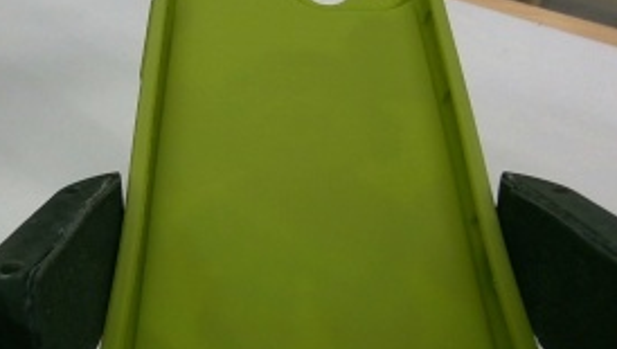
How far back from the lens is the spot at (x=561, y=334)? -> The spot at (x=561, y=334) sits 8.1 centimetres from the camera.
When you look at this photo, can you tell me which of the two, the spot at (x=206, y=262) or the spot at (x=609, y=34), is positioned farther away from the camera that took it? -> Looking at the spot at (x=206, y=262) and the spot at (x=609, y=34), the one further back is the spot at (x=609, y=34).
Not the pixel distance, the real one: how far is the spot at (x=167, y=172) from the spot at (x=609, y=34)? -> From the spot at (x=167, y=172) to the spot at (x=609, y=34) it is 44.7 centimetres.
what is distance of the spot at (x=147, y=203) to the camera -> Looking through the camera, the spot at (x=147, y=203) is about 9.3 centimetres away.
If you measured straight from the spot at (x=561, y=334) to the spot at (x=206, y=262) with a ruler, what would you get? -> As the crow flies, the spot at (x=561, y=334) to the spot at (x=206, y=262) is 6.2 centimetres.
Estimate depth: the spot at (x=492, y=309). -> The depth of the spot at (x=492, y=309) is 9.3 centimetres.
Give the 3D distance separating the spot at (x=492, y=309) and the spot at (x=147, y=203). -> Straight-line distance, the spot at (x=492, y=309) to the spot at (x=147, y=203): 6.7 centimetres.
